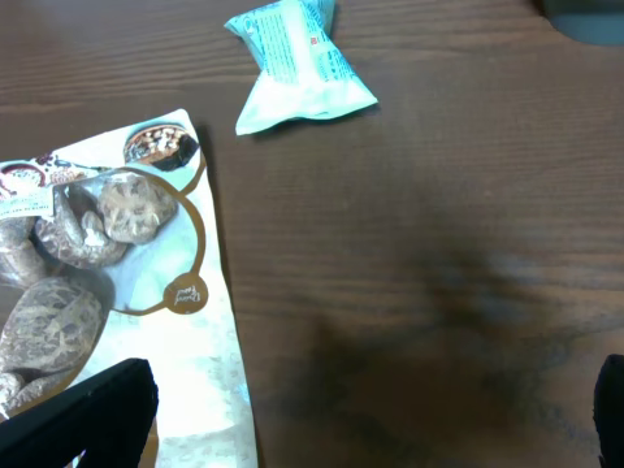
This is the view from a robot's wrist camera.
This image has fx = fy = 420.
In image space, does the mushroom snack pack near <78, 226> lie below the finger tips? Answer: No.
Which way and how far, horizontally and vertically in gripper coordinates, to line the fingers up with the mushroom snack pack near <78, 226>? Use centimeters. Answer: To center the mushroom snack pack near <78, 226> on the tool axis, the gripper moves 14.6 centimeters to the left and 2.2 centimeters down.
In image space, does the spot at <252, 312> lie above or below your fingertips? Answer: The spot at <252, 312> appears above the fingertips in the photo.
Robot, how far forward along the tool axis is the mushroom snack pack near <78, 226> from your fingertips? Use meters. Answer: The approach depth from the fingertips to the mushroom snack pack near <78, 226> is about 0.130 meters.
